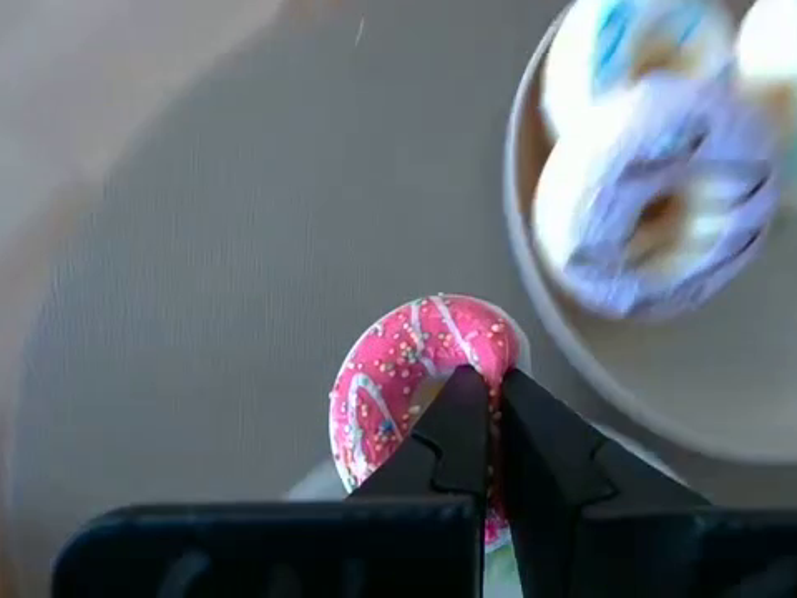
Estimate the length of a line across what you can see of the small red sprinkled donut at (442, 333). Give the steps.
Real size ≈ 4.4 cm
Edge pixels: (329, 425), (510, 320)
Size in pixels = √((510 - 329)² + (425 - 320)²) = 209 px
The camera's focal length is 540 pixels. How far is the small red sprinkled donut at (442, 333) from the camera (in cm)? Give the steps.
Depth = focal length · real size / size in pixels = 540 · 4.4 / 209 = 11.4 cm
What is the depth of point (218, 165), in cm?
19.9
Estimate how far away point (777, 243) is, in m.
0.233
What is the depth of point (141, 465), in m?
0.180
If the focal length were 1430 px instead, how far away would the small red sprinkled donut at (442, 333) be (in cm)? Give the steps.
Depth = focal length · real size / size in pixels = 1430 · 4.4 / 209 = 30.1 cm
